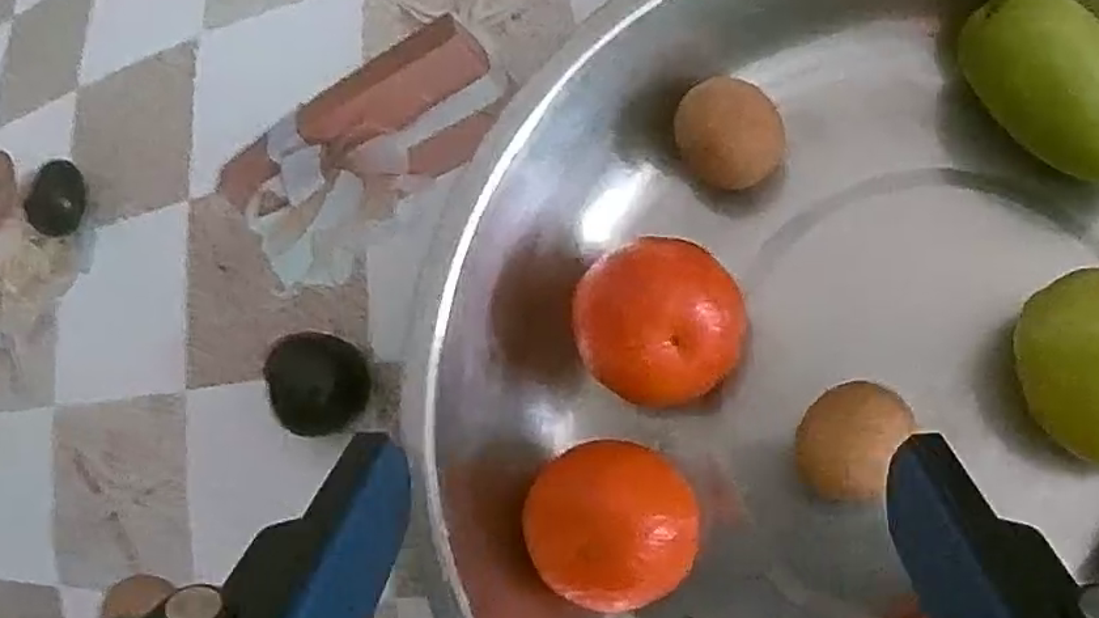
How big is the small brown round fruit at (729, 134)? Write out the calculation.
Real size ~ 2.8 cm
Opposite edges: (702, 81), (755, 185)
Size in pixels = sqrt((755 - 702)**2 + (185 - 81)**2) = 117 px
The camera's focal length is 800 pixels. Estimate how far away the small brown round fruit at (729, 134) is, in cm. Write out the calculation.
Distance = focal length * real size / size in pixels = 800 * 2.8 / 117 = 19.1 cm
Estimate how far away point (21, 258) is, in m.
0.240
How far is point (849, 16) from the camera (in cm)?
19.6
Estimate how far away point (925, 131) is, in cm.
19.6
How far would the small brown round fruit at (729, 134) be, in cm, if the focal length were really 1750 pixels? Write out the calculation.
Distance = focal length * real size / size in pixels = 1750 * 2.8 / 117 = 41.9 cm
